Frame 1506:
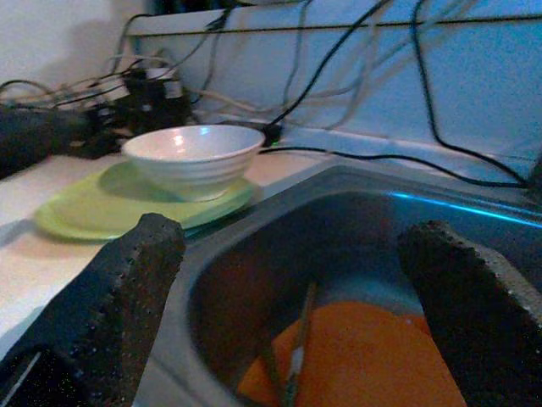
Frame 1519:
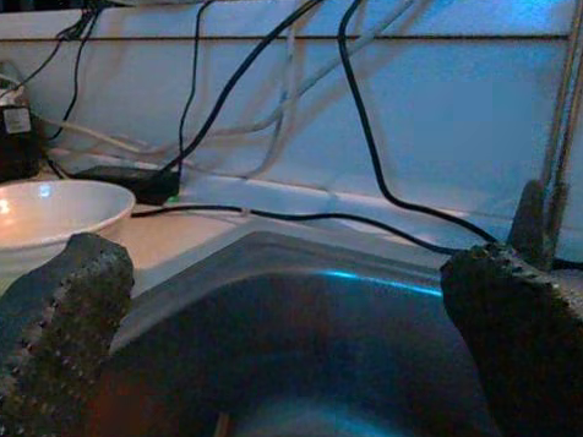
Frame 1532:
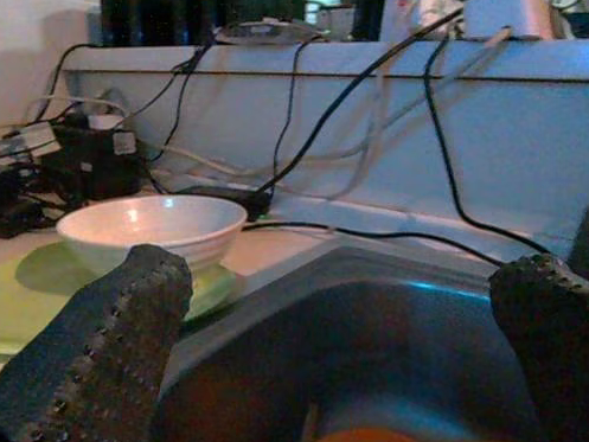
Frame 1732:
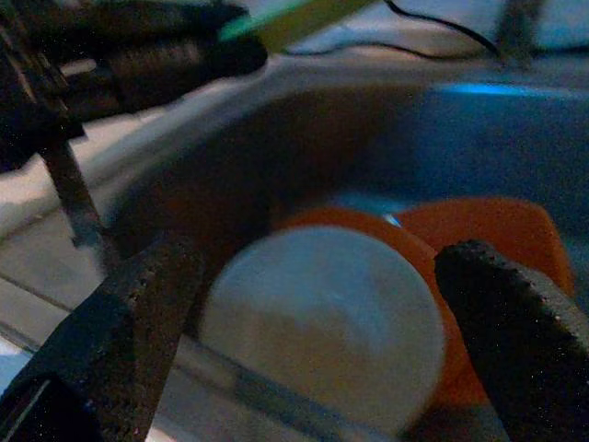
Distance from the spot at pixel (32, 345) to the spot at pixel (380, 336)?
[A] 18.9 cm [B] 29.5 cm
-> A
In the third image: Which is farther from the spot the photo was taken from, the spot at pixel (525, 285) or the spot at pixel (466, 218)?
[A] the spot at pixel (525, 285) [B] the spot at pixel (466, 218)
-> B
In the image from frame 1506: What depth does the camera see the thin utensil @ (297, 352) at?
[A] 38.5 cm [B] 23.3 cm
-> A
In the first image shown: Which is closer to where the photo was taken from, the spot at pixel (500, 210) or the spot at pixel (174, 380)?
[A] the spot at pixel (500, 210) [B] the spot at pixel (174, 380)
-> B
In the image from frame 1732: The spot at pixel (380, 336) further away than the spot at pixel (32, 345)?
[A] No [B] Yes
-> B
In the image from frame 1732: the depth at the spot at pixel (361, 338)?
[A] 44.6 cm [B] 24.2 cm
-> B
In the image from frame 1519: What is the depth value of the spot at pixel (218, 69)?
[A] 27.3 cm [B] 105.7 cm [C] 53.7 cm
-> C
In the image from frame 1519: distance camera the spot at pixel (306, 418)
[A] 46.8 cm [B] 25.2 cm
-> A
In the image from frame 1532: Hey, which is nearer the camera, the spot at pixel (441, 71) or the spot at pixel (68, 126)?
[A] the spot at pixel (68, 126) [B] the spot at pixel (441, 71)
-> B
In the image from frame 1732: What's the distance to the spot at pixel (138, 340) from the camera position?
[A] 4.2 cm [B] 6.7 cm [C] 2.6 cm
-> B
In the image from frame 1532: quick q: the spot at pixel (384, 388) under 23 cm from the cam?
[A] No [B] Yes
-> A
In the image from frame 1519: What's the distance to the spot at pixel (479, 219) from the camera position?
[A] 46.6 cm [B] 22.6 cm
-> A
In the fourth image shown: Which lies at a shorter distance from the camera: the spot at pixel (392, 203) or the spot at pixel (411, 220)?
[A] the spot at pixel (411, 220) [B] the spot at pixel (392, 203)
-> A
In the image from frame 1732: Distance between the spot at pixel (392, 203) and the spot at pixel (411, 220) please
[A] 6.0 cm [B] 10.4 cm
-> B
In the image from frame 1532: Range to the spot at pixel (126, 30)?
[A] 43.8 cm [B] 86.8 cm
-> B
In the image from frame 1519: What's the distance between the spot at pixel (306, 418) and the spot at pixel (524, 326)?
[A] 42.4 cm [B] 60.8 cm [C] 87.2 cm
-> A
